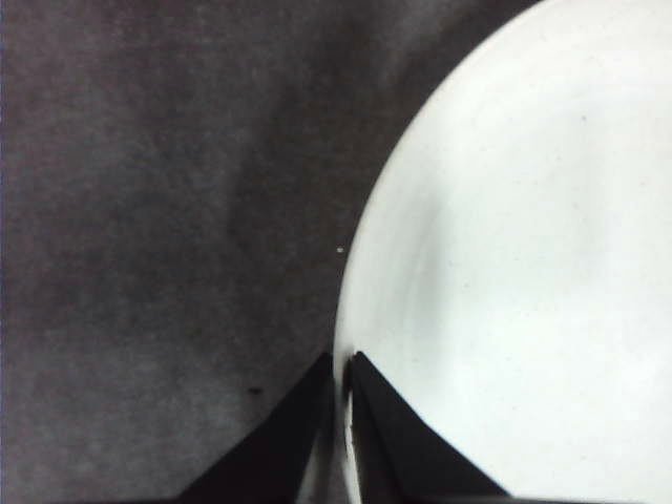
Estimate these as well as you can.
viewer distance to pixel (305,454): 79 millimeters
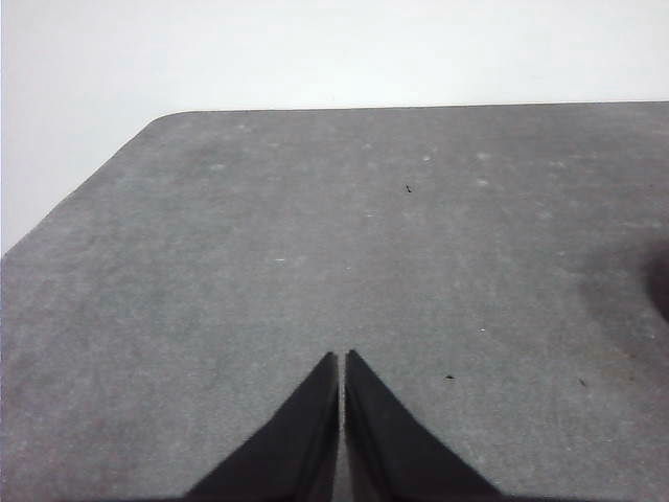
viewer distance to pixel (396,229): 407 millimeters
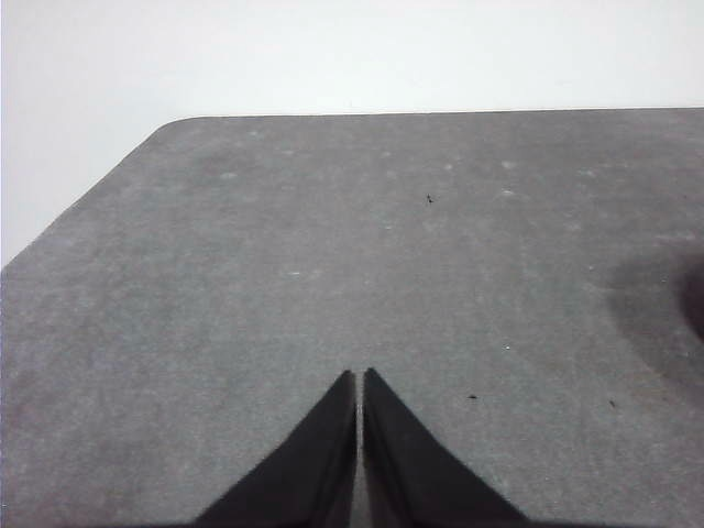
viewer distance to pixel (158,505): 222 millimeters
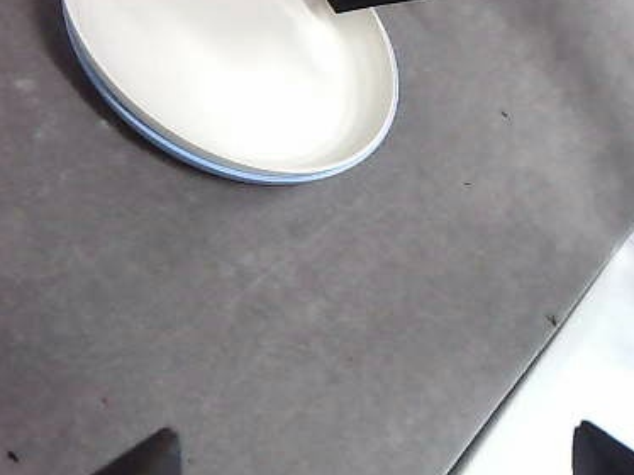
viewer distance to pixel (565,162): 566 millimeters
